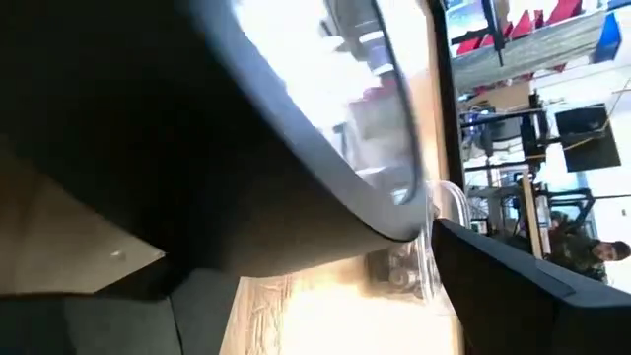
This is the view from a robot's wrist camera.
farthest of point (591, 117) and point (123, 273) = point (591, 117)
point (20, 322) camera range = 4 cm
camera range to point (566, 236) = 242 cm
